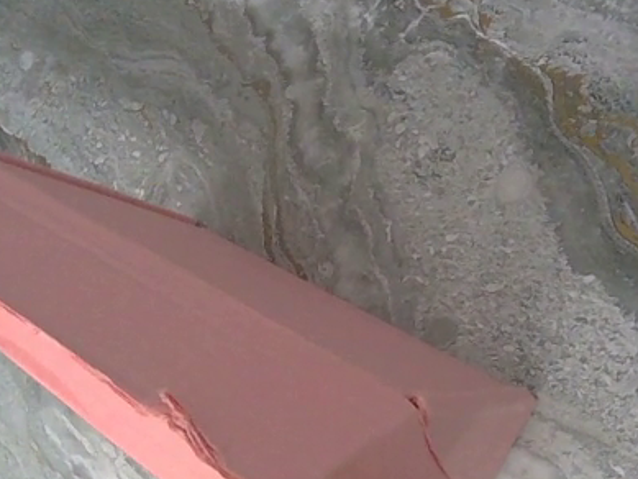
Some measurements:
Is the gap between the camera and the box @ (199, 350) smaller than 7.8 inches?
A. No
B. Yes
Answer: B. Yes
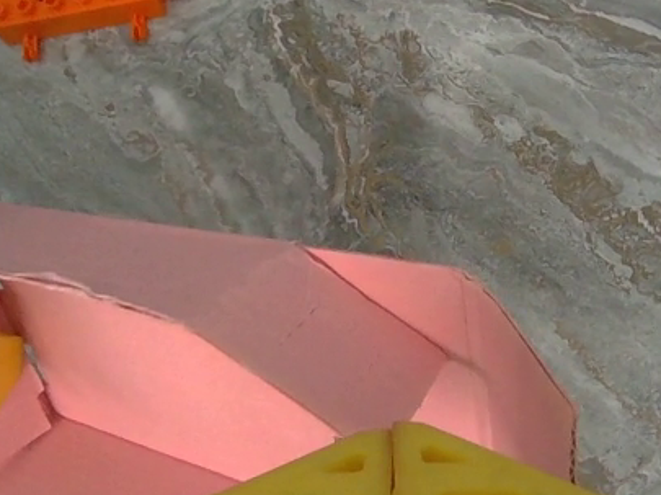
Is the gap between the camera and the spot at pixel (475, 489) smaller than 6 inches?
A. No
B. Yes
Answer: B. Yes
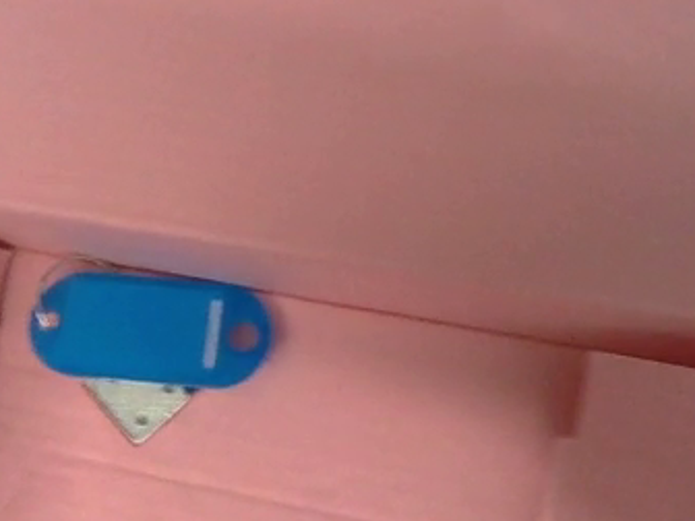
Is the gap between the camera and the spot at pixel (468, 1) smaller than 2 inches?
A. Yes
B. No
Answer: B. No
